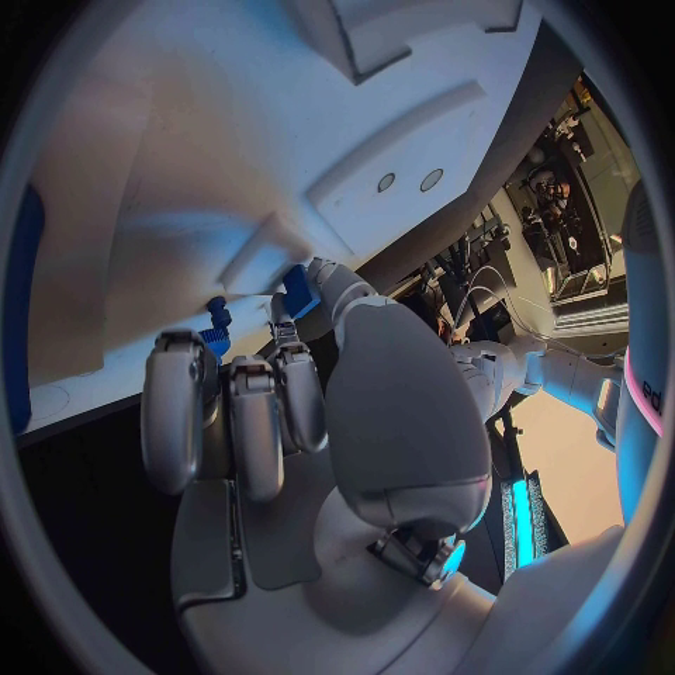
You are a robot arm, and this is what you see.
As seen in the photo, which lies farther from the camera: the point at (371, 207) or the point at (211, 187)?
the point at (371, 207)

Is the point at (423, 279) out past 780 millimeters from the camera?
yep

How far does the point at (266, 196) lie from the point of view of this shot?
~72 millimeters

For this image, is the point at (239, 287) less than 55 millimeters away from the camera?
nope

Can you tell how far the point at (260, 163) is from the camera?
~57 millimeters

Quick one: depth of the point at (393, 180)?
~95 millimeters

